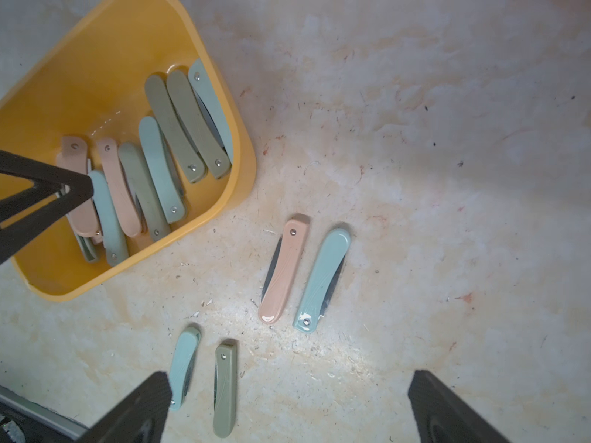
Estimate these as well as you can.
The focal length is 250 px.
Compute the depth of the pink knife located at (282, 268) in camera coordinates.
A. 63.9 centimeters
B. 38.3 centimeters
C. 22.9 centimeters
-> C.
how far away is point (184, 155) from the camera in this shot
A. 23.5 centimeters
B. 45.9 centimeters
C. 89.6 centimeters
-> A.
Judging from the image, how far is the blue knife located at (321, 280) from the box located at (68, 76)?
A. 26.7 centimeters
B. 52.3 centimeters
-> A.
